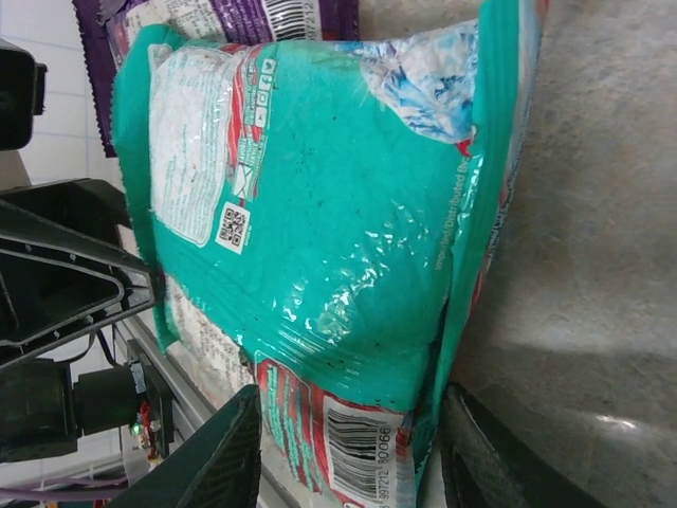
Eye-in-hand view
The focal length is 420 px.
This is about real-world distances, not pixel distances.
| the point at <46, 254>–the point at <386, 83> distance | 15 cm. |
| the point at <196, 148> camera distance | 12 cm. |
| depth of the point at <495, 307> | 9 cm. |
| the point at <444, 92> to the point at <196, 148> dist | 8 cm. |
| depth reading for the point at <444, 92> | 7 cm. |
